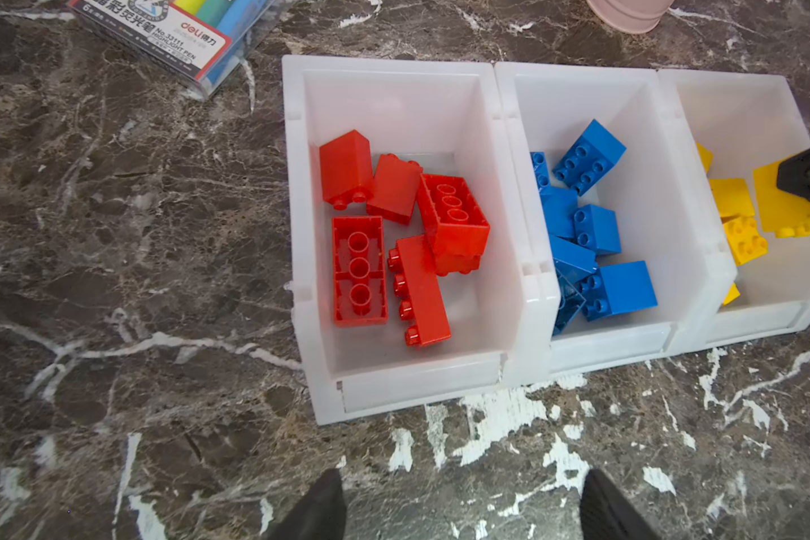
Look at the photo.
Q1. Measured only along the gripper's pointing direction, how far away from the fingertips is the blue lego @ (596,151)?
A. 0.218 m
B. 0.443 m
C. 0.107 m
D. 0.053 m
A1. A

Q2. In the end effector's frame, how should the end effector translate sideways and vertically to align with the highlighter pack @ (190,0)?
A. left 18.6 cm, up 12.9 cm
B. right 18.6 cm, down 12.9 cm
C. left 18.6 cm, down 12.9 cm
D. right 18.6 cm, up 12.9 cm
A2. A

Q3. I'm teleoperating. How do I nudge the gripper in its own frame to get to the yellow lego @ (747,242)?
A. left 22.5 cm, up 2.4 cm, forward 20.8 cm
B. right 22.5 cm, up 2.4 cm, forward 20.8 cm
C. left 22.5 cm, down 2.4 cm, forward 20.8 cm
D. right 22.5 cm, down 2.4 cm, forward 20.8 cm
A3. D

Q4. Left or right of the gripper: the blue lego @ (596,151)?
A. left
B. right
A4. B

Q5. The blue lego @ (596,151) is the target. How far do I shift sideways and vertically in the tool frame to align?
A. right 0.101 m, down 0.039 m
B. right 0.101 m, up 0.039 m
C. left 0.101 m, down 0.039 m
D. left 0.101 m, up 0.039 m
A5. B

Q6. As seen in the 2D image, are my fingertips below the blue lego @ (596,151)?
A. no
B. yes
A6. B

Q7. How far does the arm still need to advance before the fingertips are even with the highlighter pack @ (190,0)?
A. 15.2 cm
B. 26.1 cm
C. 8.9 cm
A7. B

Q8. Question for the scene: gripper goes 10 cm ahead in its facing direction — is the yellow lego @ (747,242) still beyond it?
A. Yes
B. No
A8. A

